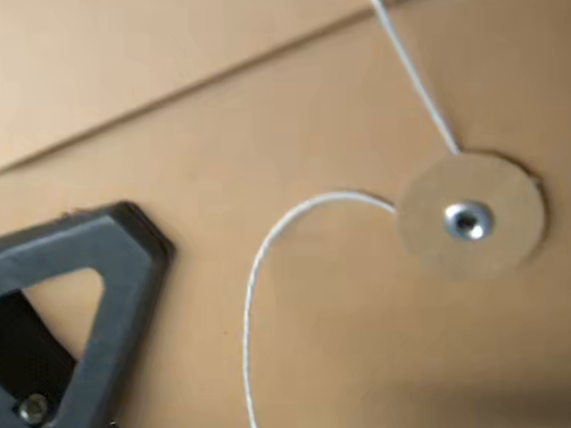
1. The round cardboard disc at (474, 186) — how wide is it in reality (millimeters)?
22 millimeters
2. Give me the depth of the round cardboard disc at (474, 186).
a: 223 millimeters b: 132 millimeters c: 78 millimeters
c
